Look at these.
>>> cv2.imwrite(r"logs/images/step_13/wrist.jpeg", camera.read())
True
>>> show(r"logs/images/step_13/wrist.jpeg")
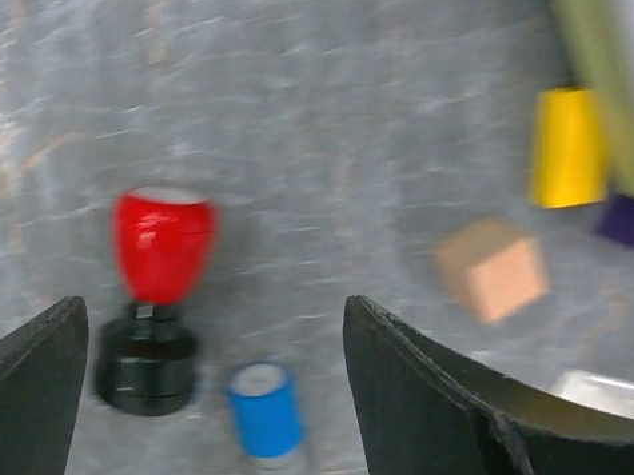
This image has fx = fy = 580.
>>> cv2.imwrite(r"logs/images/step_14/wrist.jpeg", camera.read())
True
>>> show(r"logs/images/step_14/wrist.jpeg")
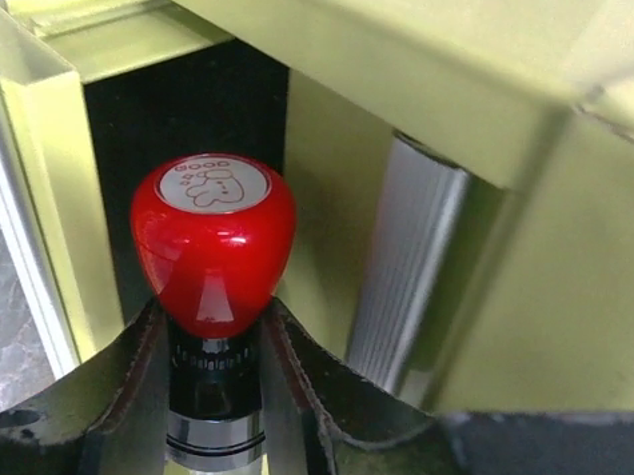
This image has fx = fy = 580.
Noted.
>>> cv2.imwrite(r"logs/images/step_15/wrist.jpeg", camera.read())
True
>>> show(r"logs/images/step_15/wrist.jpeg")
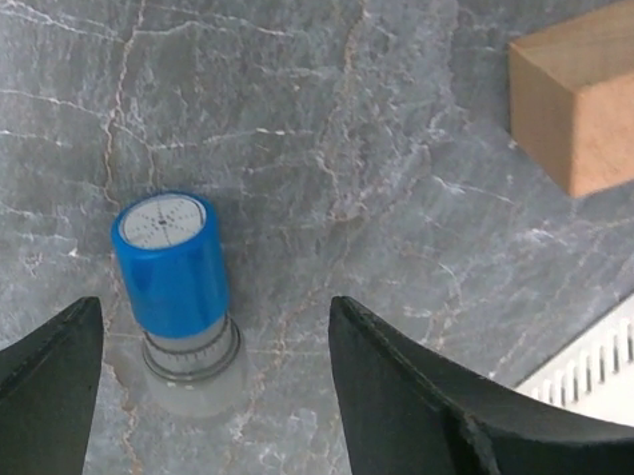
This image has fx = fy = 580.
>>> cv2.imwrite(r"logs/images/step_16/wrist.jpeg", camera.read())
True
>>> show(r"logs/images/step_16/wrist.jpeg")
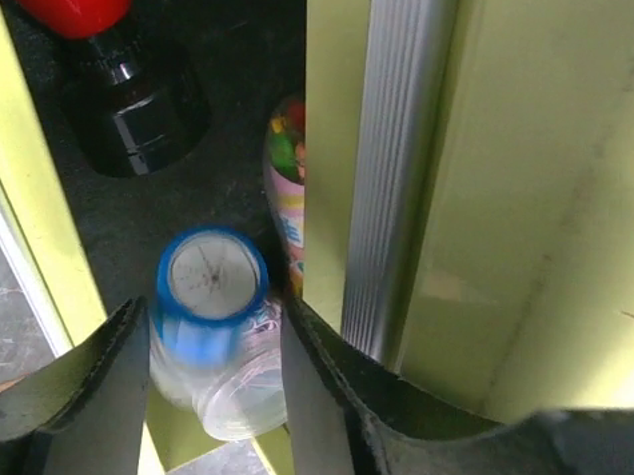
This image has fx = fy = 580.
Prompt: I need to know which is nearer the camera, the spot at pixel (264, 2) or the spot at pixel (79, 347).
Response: The nearer one is the spot at pixel (79, 347).

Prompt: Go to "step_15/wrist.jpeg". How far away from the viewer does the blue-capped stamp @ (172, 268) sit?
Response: Close to 5.5 in.

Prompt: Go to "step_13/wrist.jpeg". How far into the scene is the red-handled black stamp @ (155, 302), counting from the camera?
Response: The red-handled black stamp @ (155, 302) sits about 7.7 in away.

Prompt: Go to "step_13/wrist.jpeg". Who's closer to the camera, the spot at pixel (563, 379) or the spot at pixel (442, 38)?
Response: Looks like the spot at pixel (442, 38).

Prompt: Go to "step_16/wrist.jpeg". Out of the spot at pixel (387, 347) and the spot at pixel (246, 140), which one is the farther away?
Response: The farther one is the spot at pixel (246, 140).

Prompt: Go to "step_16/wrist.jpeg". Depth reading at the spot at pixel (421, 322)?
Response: About 4.0 in from the camera.

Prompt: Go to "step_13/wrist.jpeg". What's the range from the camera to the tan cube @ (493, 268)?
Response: That's 9.7 in.

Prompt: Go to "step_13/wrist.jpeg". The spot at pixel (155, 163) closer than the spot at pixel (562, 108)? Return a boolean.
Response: True

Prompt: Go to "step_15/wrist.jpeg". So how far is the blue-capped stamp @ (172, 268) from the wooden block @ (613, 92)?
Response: I'd say 4.1 in.

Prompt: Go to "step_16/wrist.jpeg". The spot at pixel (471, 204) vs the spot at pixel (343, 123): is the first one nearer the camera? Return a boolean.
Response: True

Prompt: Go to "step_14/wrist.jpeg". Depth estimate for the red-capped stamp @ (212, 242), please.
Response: Approximately 4.4 in.

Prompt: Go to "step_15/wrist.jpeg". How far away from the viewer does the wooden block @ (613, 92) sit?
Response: Its depth is about 5.1 in.

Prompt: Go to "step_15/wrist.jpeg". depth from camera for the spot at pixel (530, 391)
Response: Estimated at 10.0 in.

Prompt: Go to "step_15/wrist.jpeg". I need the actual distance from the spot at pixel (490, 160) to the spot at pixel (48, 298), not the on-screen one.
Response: The distance is about 5.4 in.

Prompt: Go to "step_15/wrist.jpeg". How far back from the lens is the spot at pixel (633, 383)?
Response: About 8.8 in from the camera.

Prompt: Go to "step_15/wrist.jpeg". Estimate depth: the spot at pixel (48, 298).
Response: Maybe 6.7 in.

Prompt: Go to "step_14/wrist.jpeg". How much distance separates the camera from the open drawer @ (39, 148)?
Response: Roughly 3.9 in from the viewpoint.

